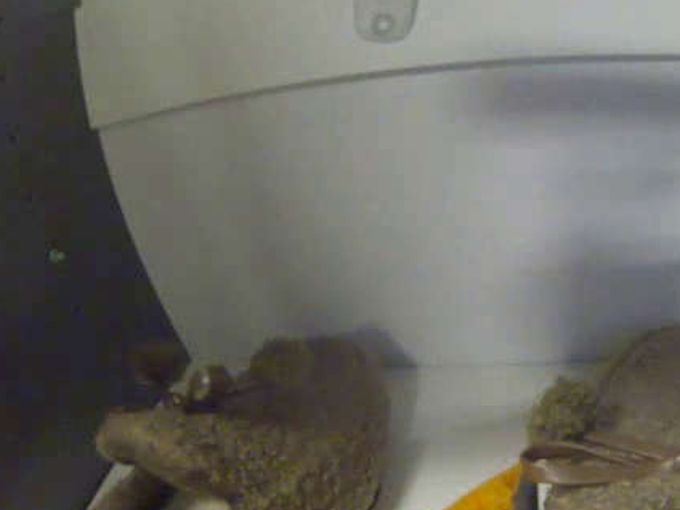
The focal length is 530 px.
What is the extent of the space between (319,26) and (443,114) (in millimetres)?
64

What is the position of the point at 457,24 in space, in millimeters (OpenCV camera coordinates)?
(34, -93, 168)

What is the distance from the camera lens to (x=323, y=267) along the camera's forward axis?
0.809ft

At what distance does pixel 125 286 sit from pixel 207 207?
79mm

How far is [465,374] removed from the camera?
9.64 inches

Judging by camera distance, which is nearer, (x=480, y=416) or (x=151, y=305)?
(x=480, y=416)

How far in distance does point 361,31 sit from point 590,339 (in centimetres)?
18.1

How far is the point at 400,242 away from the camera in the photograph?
8.84 inches

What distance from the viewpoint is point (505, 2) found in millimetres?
157

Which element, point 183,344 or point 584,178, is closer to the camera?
point 584,178

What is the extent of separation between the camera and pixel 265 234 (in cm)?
24.8

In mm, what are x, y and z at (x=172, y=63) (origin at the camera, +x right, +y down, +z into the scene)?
(-85, -93, 217)

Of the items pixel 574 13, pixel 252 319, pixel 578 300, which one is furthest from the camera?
pixel 252 319

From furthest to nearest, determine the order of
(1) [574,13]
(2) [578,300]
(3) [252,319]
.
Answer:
1. (3) [252,319]
2. (2) [578,300]
3. (1) [574,13]

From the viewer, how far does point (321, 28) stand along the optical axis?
0.612 ft

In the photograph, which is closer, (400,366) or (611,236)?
(611,236)

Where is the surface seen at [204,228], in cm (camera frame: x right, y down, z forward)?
(-7.0, -1.5, 26.0)

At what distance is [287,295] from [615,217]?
0.531ft

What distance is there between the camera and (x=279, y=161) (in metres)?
0.224

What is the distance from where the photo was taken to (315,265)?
24.8 cm

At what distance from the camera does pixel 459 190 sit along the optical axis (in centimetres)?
20.1

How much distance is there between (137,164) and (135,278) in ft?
0.245
